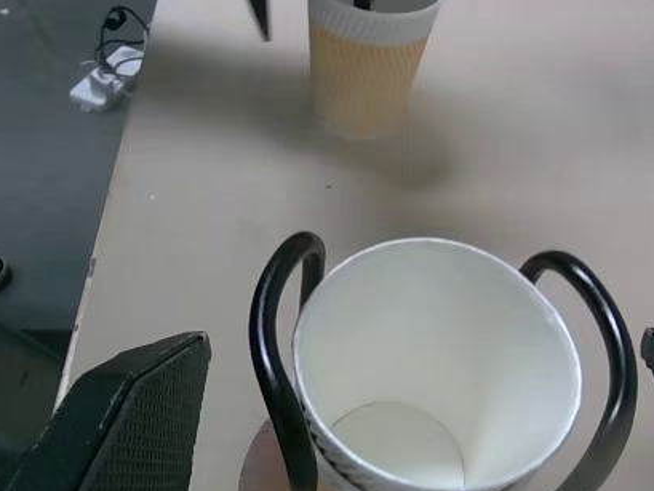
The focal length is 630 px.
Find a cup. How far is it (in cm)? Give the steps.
Pixel: (366, 51)
Edge pixels: (311, 39), (426, 39)
Apparent size = 426 - 311 = 115 px
True size ~ 5.9 cm
Distance from the camera = focal length * true size / apparent size = 630 * 5.9 / 115 = 32.3 cm
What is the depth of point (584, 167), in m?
0.381
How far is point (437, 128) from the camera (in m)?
0.383
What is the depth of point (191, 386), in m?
0.093
